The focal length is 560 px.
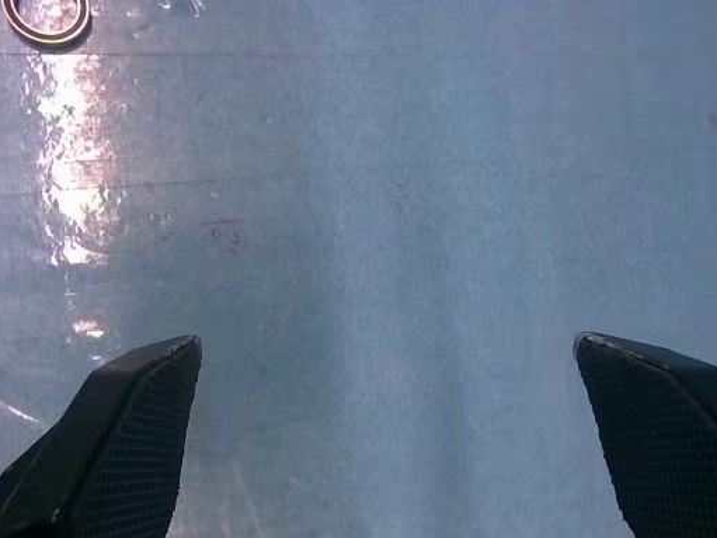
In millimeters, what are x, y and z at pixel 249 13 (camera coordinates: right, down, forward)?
(-35, -81, 177)

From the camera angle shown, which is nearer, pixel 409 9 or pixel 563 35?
pixel 409 9

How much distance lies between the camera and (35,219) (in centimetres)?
15.0

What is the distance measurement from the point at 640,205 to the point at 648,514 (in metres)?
0.195

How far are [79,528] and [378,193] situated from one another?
0.153 m

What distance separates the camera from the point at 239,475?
0.177m

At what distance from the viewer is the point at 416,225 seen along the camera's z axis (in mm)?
203

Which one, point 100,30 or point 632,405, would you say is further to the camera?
point 100,30

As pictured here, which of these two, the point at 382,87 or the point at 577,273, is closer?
the point at 382,87

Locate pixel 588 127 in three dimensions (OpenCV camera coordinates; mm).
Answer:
(95, -58, 236)

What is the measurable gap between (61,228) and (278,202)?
65 millimetres

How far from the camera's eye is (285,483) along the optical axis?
183 mm

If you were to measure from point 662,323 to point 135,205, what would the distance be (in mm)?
227

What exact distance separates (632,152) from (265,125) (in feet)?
0.531

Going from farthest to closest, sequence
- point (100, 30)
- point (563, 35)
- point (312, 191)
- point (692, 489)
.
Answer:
point (563, 35) > point (312, 191) > point (100, 30) > point (692, 489)

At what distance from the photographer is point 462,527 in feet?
0.693

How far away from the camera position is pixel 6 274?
147 mm

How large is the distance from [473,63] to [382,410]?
132 millimetres

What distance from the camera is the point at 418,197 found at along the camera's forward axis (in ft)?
0.666

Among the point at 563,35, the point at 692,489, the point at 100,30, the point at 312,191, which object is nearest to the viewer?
the point at 692,489

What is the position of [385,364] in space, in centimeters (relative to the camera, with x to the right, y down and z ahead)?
(0.9, 3.4, 19.7)

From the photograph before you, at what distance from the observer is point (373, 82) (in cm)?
19.5

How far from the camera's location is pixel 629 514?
8.7 cm
